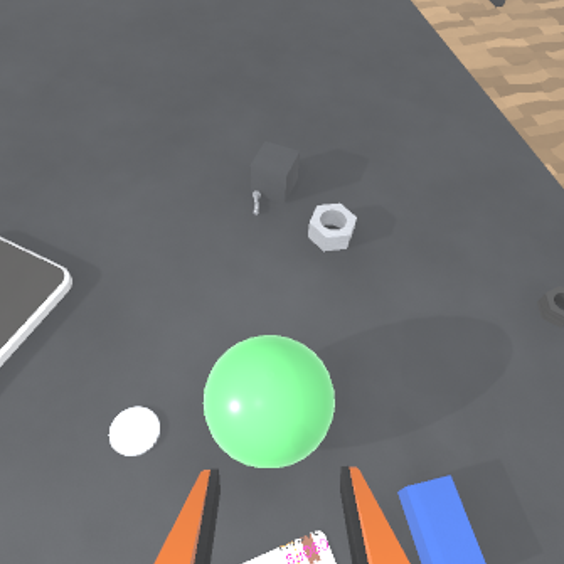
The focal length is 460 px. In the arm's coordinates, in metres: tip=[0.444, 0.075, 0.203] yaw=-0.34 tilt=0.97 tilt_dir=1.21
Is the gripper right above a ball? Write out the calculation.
Ball: at (268, 401)
Spot straight below the gripper: (271, 527)
Offset right in the picture ~ -0.003 m
Offset up in the picture ~ 0.037 m
Picture right, in the arm's axes = (cos(yaw), sin(yaw)) = (cos(-0.34), sin(-0.34)) = (0.943, -0.333)
Picture up, in the arm's axes = (-sin(yaw), cos(yaw)) = (0.333, 0.943)
Move = offset right * picture right + offset up * picture up = -0.003 * (0.943, -0.333) + 0.037 * (0.333, 0.943) = (0.009, 0.036) m
Goal = tip + move = (0.444, 0.075) + (0.009, 0.036) = (0.453, 0.111) m
Distance to move = sqrt(0.009**2 + 0.036**2) = 0.037 m
Lined up (within 0.02 m)? 0.037 >= 0.02, so no
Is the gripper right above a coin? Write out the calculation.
Coin: at (133, 431)
Spot straight below the gripper: (271, 527)
Offset right in the picture ~ -0.066 m
Offset up in the picture ~ 0.042 m
Picture right, in the arm's axes = (cos(yaw), sin(yaw)) = (cos(-0.34), sin(-0.34)) = (0.943, -0.333)
Picture up, in the arm's axes = (-sin(yaw), cos(yaw)) = (0.333, 0.943)
Move = offset right * picture right + offset up * picture up = -0.066 * (0.943, -0.333) + 0.042 * (0.333, 0.943) = (-0.048, 0.062) m
Goal = tip + move = (0.444, 0.075) + (-0.048, 0.062) = (0.396, 0.137) m
Distance to move = sqrt((-0.048)**2 + 0.062**2) = 0.078 m
Lined up (within 0.02 m)? 0.078 >= 0.02, so no
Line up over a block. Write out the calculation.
Block: at (443, 536)
Spot straight below the gripper: (271, 527)
Offset right in the picture ~ 0.071 m
Offset up in the picture ~ -0.007 m
Picture right, in the arm's axes = (cos(yaw), sin(yaw)) = (cos(-0.34), sin(-0.34)) = (0.943, -0.333)
Picture up, in the arm's axes = (-sin(yaw), cos(yaw)) = (0.333, 0.943)
Move = offset right * picture right + offset up * picture up = 0.071 * (0.943, -0.333) + (-0.007) * (0.333, 0.943) = (0.065, -0.030) m
Goal = tip + move = (0.444, 0.075) + (0.065, -0.030) = (0.509, 0.045) m
Distance to move = sqrt(0.065**2 + (-0.030)**2) = 0.072 m
Already lined up (within 0.02 m)? 0.072 >= 0.02, so no
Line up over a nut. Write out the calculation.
Nut: at (334, 219)
Spot straight below the gripper: (271, 527)
Offset right in the picture ~ 0.040 m
Offset up in the picture ~ 0.174 m
Picture right, in the arm's axes = (cos(yaw), sin(yaw)) = (cos(-0.34), sin(-0.34)) = (0.943, -0.333)
Picture up, in the arm's axes = (-sin(yaw), cos(yaw)) = (0.333, 0.943)
Move = offset right * picture right + offset up * picture up = 0.040 * (0.943, -0.333) + 0.174 * (0.333, 0.943) = (0.096, 0.151) m
Goal = tip + move = (0.444, 0.075) + (0.096, 0.151) = (0.540, 0.226) m
Distance to move = sqrt(0.096**2 + 0.151**2) = 0.179 m
Already lined up (within 0.02 m)? 0.179 >= 0.02, so no
